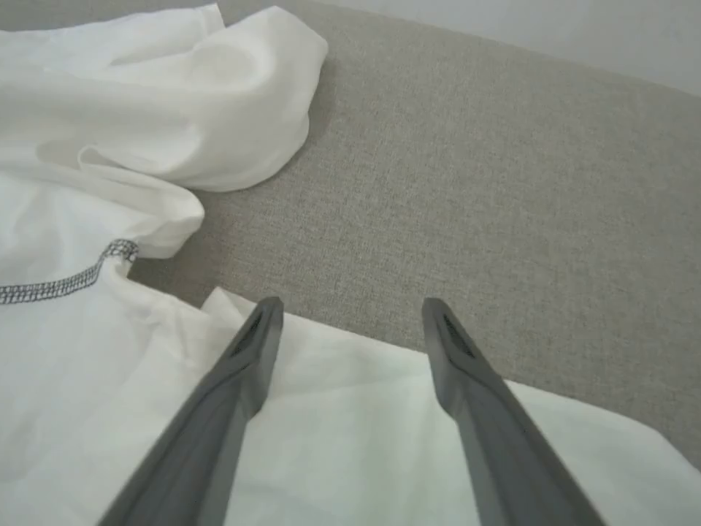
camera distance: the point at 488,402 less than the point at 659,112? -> Yes
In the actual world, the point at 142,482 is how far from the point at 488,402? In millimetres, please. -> Around 63 mm
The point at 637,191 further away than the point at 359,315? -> Yes
